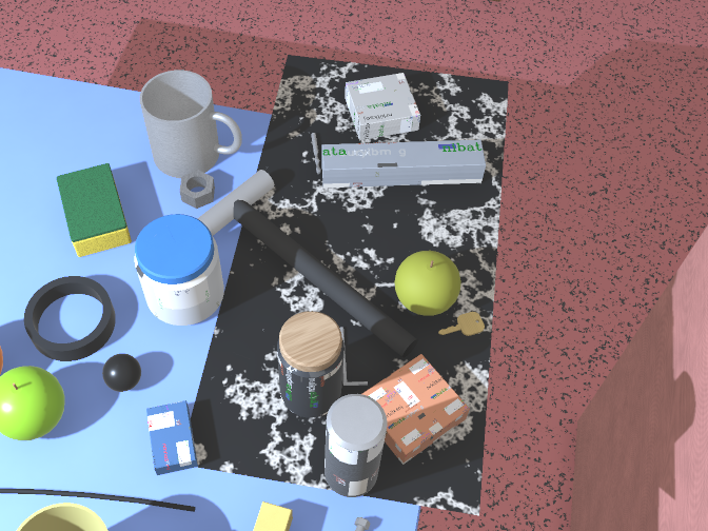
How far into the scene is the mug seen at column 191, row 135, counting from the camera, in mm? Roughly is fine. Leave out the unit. 992
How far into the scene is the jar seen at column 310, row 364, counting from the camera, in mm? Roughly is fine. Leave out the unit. 787
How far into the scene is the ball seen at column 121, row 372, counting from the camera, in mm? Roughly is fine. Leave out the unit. 865
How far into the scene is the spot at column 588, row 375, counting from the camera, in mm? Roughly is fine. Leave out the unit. 1747
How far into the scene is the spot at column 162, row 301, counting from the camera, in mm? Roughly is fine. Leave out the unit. 894
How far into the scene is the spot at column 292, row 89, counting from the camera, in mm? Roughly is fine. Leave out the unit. 1141
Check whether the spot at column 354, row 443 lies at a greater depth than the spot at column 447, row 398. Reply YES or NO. NO
